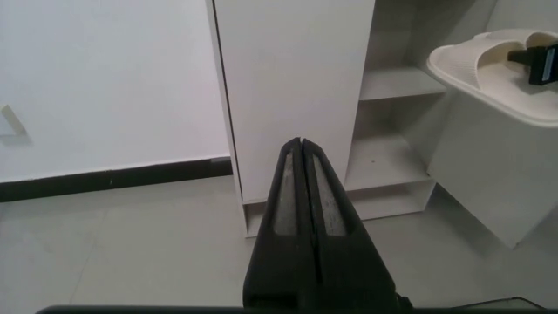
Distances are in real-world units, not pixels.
d(point (546, 70), point (410, 116)):
50.2 cm
d(point (518, 157), point (291, 17)):
51.4 cm
d(point (248, 135), point (165, 275)):
43.9 cm
